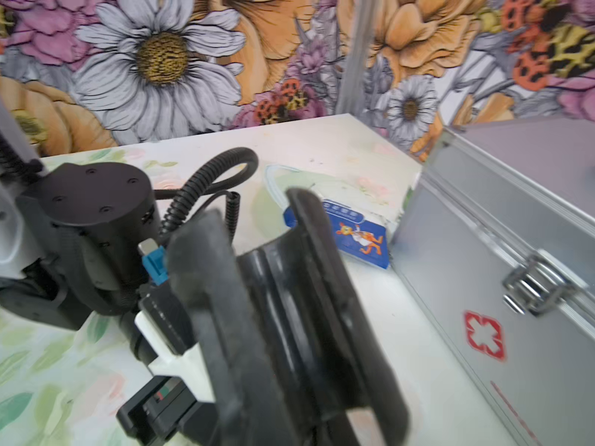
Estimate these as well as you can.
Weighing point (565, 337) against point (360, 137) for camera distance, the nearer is point (565, 337).
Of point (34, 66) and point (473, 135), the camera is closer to point (473, 135).
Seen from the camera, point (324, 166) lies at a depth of 19.1 in.
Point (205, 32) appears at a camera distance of 19.3 in.
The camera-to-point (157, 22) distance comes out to 17.7 in.
